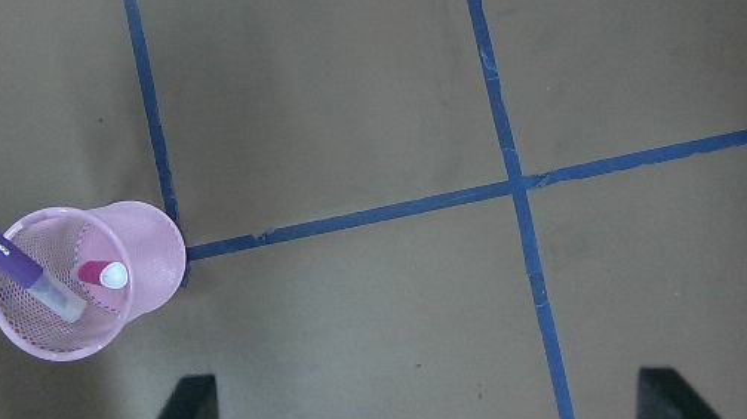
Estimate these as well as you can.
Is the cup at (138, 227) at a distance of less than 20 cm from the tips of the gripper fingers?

no

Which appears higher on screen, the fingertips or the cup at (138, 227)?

the cup at (138, 227)

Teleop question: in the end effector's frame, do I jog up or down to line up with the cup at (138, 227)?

down

